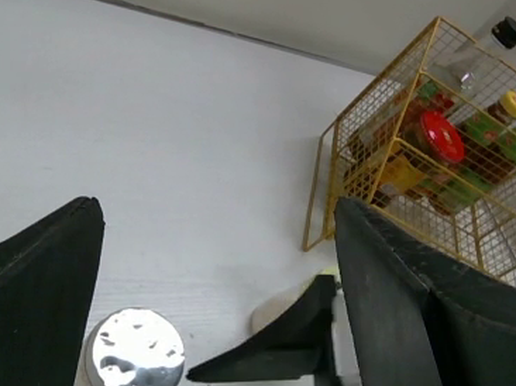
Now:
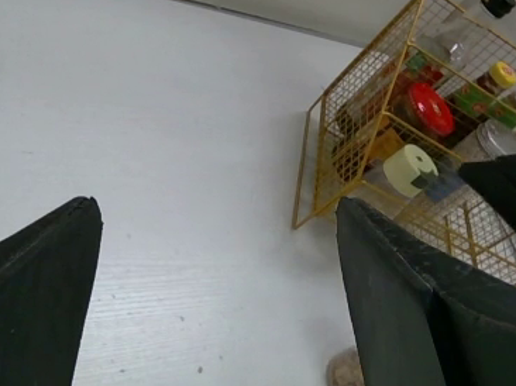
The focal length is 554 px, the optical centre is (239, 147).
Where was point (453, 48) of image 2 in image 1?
[464, 77]
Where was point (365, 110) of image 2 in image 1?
[377, 136]
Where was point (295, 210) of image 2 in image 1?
[305, 233]
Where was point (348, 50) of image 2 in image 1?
[362, 77]
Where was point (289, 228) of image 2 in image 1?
[300, 250]
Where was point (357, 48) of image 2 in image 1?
[370, 76]
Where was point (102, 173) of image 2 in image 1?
[116, 191]
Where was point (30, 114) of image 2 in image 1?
[50, 131]
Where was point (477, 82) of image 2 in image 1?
[487, 111]
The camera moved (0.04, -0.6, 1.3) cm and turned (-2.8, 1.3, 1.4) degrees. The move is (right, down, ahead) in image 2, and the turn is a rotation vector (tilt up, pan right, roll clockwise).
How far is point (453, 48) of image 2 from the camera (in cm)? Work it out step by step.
Same point in image 1: (464, 77)
Lens distortion: small
With the camera's turn undone = (464, 77) rotated by (2.8, -1.3, -1.4) degrees = (449, 45)
Disparity in x = 449 - 453 = -4 px, too small to triangulate
Depth by eye ≈ 60.8 cm
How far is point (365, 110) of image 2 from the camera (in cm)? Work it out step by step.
Same point in image 1: (377, 136)
Lens distortion: small
With the camera's turn undone = (377, 136) rotated by (2.8, -1.3, -1.4) degrees = (363, 106)
Disparity in y = 106 - 110 = -4 px, too small to triangulate
Depth by eye ≈ 63.4 cm
